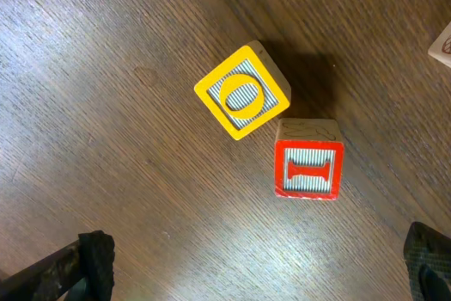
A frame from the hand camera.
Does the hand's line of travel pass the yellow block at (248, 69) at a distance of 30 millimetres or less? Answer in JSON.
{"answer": false}
